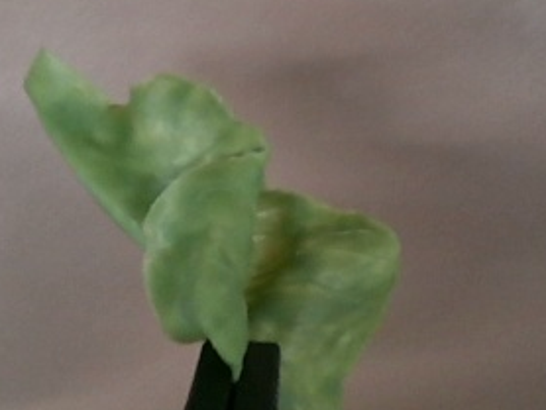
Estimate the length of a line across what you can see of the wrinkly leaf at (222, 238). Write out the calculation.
Physical span ≈ 9.4 cm
Endpoints: (25, 84), (361, 347)
Span in the image = √((361 − 25)² + (347 − 84)²) = 427 px
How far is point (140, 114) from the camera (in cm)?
15.8
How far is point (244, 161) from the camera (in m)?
0.151
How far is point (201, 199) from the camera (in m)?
0.148
